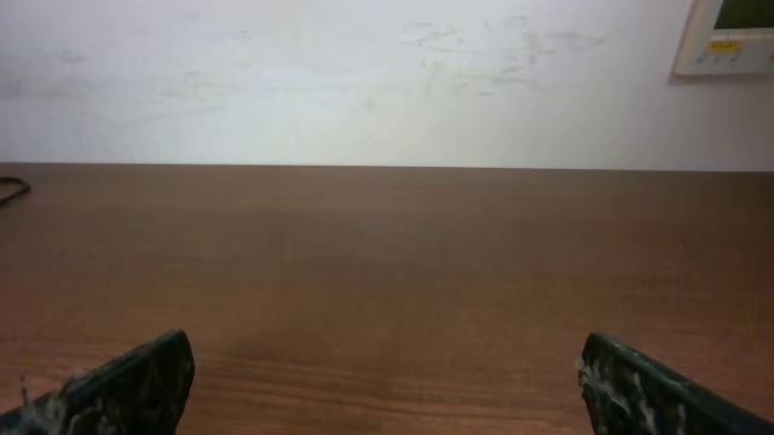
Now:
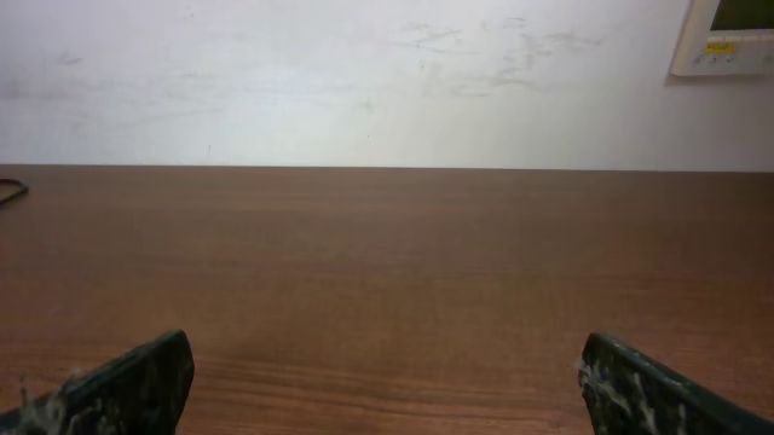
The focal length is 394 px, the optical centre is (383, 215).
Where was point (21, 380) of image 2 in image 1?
[21, 379]
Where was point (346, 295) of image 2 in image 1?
[348, 294]
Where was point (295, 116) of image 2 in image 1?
[297, 115]
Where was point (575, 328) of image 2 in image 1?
[576, 327]
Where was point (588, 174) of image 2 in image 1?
[590, 174]
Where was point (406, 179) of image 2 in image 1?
[408, 178]
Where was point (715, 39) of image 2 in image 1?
[718, 38]
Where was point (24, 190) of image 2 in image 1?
[26, 188]
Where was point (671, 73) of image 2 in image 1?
[675, 72]
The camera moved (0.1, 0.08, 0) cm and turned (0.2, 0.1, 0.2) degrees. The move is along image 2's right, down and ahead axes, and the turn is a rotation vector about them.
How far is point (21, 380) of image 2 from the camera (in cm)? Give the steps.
Match in image 1: (21, 379)
Lens distortion: small
Corrected for the turn = (21, 379) rotated by (-0.2, -0.1, -0.2) degrees = (20, 382)
Disparity in y = 382 - 380 = 2 px, too small to triangulate
Depth by eye: about 29.6 cm
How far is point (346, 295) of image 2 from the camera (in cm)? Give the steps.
Match in image 1: (348, 294)
Lens distortion: small
Corrected for the turn = (348, 294) rotated by (-0.2, -0.1, -0.2) degrees = (348, 296)
Disparity in x = 348 - 346 = 2 px, too small to triangulate
Depth by eye: about 36.9 cm
